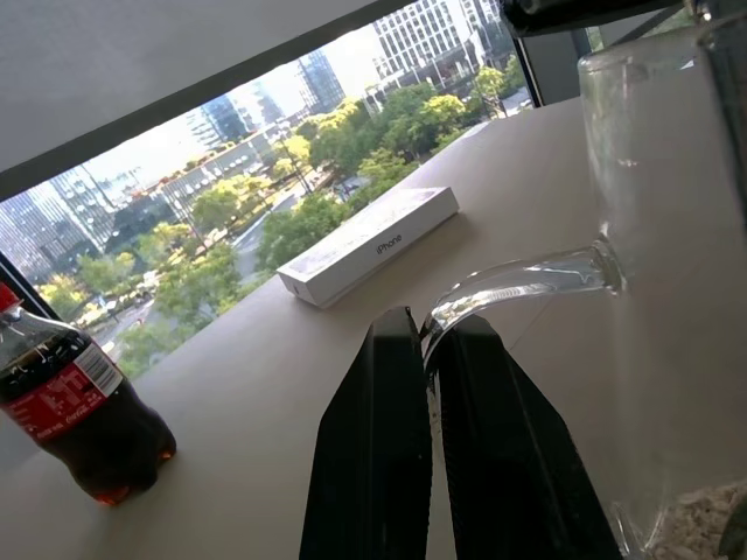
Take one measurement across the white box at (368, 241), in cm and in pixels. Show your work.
Real size ≈ 18.4 cm
Edge pixels: (294, 294), (444, 188)
Size in pixels = √((444 - 294)² + (294 - 188)²) = 184 px
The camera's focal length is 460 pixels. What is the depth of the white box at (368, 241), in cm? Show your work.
Distance = focal length × real size / size in pixels = 460 × 18.4 / 184 = 46.0 cm
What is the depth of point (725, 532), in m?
0.115
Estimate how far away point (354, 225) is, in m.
0.493
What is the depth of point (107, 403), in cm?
27.7
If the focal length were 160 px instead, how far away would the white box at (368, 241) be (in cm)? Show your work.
Distance = focal length × real size / size in pixels = 160 × 18.4 / 184 = 16.0 cm
